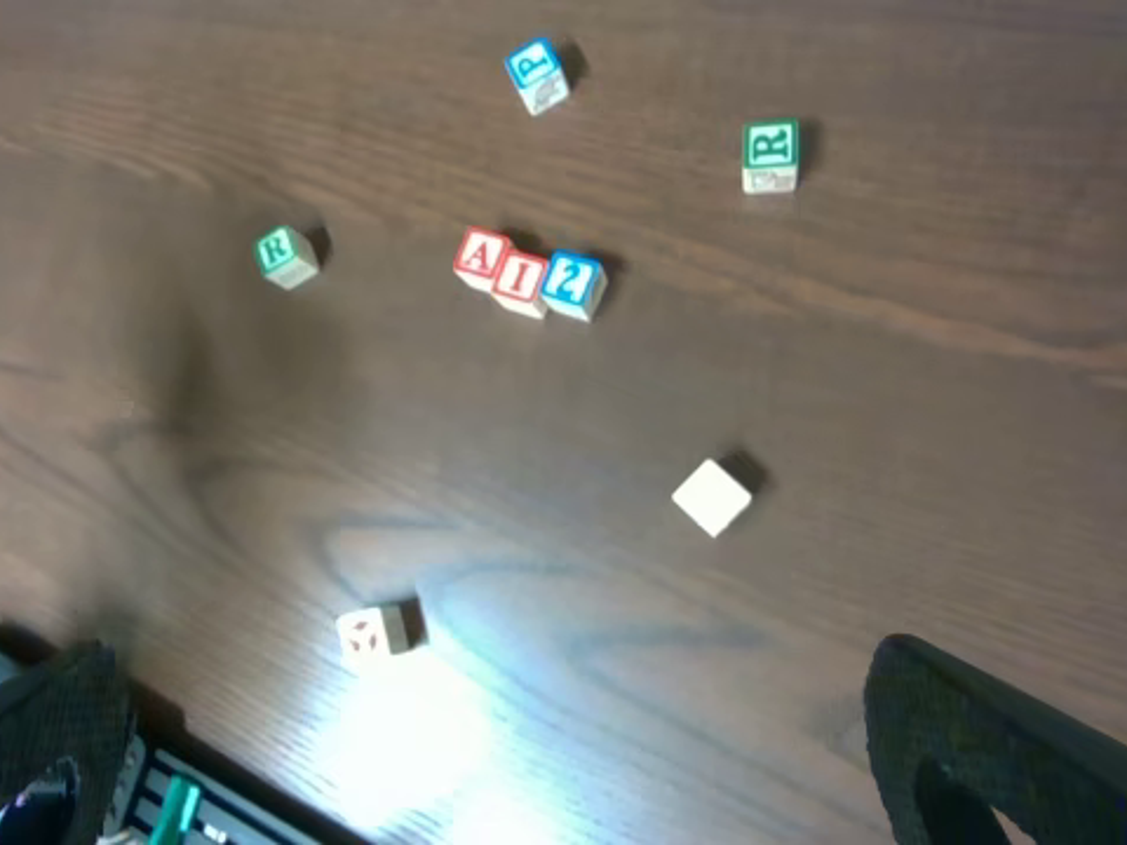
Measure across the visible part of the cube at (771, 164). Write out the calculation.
Real span ~ 3.8 cm
Endpoints: (771, 123), (771, 191)
Span in the image = 191 - 123 = 68 px
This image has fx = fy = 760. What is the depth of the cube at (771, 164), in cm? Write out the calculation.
Depth = focal length * real span / span in the image = 760 * 3.8 / 68 = 42.5 cm
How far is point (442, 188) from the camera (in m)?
0.534
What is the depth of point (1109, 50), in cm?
41.0
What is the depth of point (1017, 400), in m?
0.394
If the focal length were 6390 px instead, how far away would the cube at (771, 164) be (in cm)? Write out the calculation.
Depth = focal length * real span / span in the image = 6390 * 3.8 / 68 = 357.1 cm
